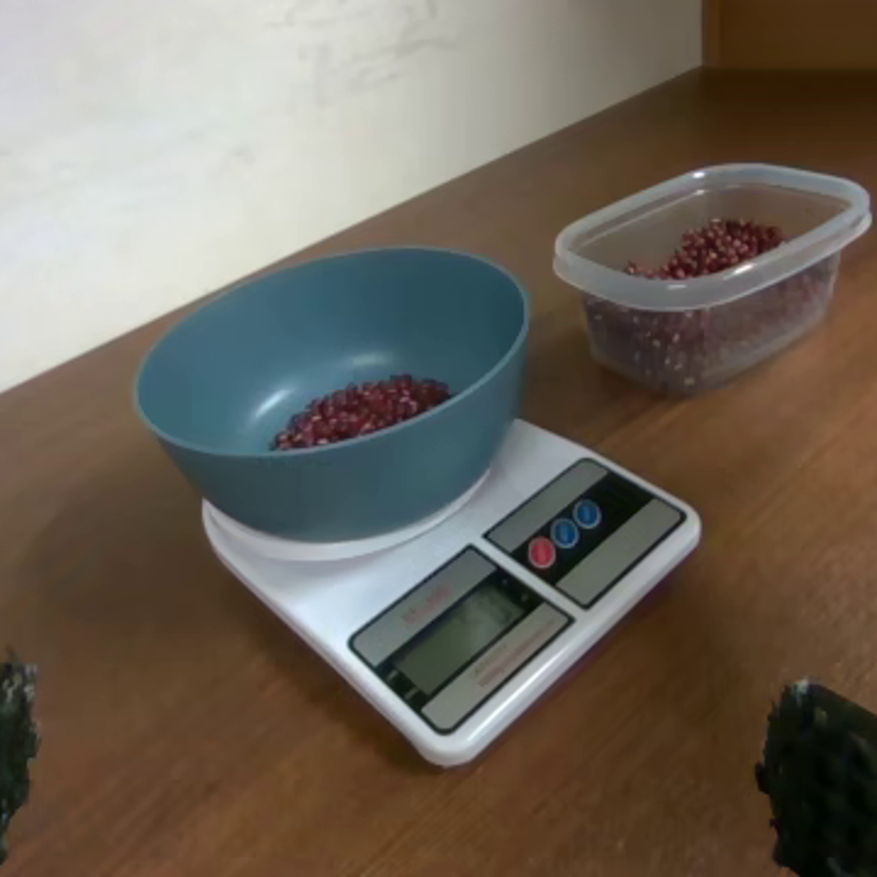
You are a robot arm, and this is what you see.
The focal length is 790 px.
The camera sees the white scale at a depth of 30.6 cm.
From the image, the width of the container at x=680, y=332 is estimated at 15.5 cm.
Between the container at x=680, y=332 and the white scale at x=451, y=610, the distance is 18.7 cm.
